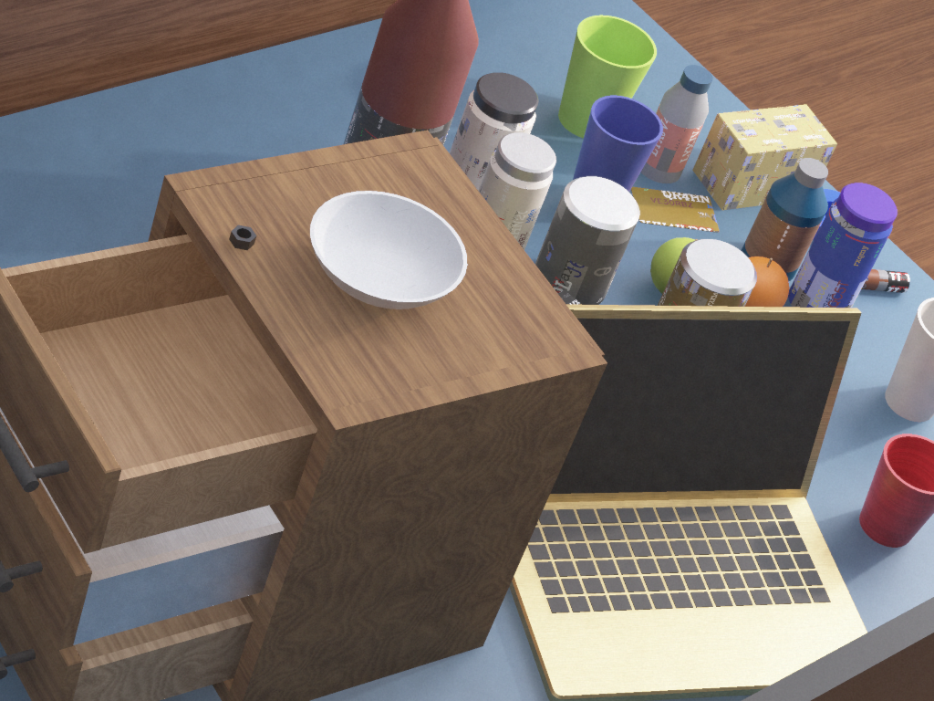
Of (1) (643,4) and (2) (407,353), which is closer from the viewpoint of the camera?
(2) (407,353)

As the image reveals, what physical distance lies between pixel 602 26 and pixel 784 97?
1752 millimetres

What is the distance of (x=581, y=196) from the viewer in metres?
2.258

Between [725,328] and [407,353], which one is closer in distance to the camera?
[407,353]

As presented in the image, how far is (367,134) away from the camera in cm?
220.9

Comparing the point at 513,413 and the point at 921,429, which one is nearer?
the point at 513,413

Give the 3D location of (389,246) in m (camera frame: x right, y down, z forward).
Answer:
(-0.056, -0.076, 1.785)

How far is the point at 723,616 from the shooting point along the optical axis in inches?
81.24

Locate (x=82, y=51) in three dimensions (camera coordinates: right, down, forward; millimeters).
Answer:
(-369, -287, 2348)

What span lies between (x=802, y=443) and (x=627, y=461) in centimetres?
16.8

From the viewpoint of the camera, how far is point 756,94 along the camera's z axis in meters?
4.178

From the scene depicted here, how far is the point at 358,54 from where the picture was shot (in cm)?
250.8

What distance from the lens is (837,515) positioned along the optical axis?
2210 millimetres

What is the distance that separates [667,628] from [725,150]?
0.619 meters

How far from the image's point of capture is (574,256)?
226.6 cm

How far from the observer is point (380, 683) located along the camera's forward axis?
1.926 metres

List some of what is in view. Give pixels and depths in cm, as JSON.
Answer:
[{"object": "can", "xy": [587, 238], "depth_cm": 224.9}, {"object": "bottle", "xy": [790, 217], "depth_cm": 237.0}]

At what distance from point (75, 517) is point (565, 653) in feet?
1.654
